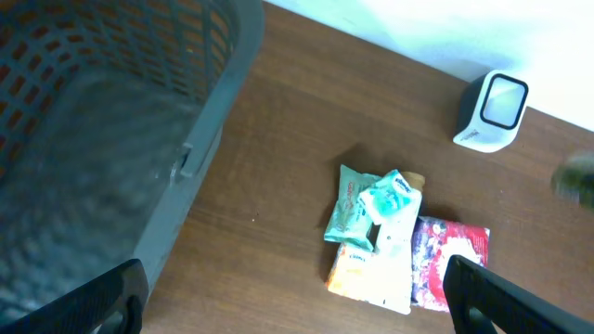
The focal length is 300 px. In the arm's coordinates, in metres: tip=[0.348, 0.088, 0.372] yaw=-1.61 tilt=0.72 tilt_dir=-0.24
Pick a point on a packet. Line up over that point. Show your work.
Packet: at (349, 225)
Going straight down, the gripper lands at: (252, 249)
Gap right in the picture ≈ 0.144 m
Gap up in the picture ≈ 0.036 m
Picture right, in the arm's axes = (cos(yaw), sin(yaw)) = (cos(-1.61), sin(-1.61)) = (-0.039, -0.999)
Picture up, in the arm's axes = (-sin(yaw), cos(yaw)) = (0.999, -0.039)
Move = gap right × picture right + gap up × picture up = 0.144 × (-0.039, -0.999) + 0.036 × (0.999, -0.039) = (0.030, -0.145) m
Goal = tip + move = (0.348, 0.088) + (0.030, -0.145) = (0.378, -0.057) m
Length of the move = √(0.030² + (-0.145)²) = 0.148 m
Lined up before moving (within 0.02 m)? 0.148 ≥ 0.02, so no
